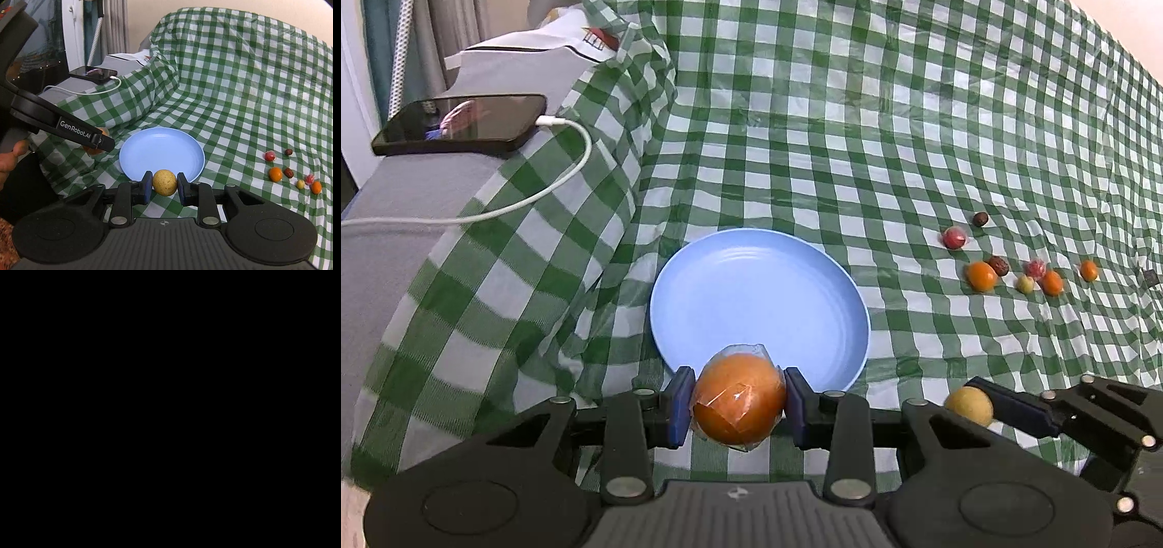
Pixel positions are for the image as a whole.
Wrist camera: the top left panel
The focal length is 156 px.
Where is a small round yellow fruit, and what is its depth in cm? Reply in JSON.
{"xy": [165, 182], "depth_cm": 12.5}
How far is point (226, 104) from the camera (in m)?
0.574
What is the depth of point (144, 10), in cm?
75.8
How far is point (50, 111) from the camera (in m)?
0.087
